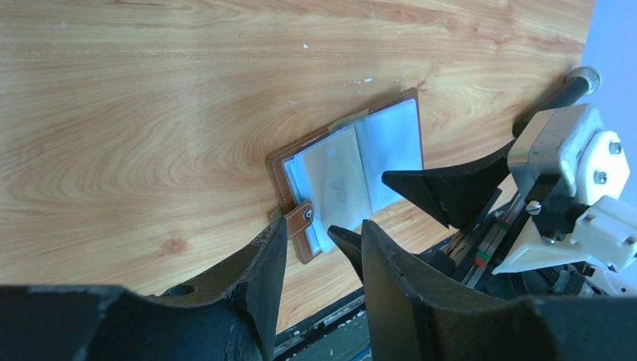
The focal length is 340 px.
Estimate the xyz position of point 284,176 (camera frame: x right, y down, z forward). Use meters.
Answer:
(-0.025, -0.003, 0.247)

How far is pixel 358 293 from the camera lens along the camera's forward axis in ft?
1.174

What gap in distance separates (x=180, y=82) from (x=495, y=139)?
0.433 m

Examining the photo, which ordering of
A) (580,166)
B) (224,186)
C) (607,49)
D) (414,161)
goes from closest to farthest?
(580,166)
(224,186)
(414,161)
(607,49)

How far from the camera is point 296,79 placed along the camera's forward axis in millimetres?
240

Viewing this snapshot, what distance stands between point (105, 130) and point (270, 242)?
12.6 centimetres

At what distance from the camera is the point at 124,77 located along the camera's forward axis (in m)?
0.175

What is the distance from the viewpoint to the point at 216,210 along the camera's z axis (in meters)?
0.227

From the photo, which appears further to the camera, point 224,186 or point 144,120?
point 224,186

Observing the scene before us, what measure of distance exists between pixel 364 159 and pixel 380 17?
0.118 m

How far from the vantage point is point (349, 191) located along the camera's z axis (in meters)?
0.288

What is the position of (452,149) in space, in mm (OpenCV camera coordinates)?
(162, -37, 400)

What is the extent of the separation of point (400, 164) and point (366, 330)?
206mm

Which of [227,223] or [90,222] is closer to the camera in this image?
[90,222]

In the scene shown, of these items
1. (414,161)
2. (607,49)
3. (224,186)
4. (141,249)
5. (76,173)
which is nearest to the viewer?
(76,173)

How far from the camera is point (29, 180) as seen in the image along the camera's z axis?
16.2 centimetres

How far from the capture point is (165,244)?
0.211 metres

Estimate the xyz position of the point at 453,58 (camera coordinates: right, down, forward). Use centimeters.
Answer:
(14.5, -13.1, 35.5)

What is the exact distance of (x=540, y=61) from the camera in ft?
1.645

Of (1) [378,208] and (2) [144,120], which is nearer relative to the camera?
(2) [144,120]

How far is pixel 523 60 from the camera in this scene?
46.4 cm

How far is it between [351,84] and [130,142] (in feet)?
0.550

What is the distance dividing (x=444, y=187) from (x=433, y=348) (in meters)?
0.213
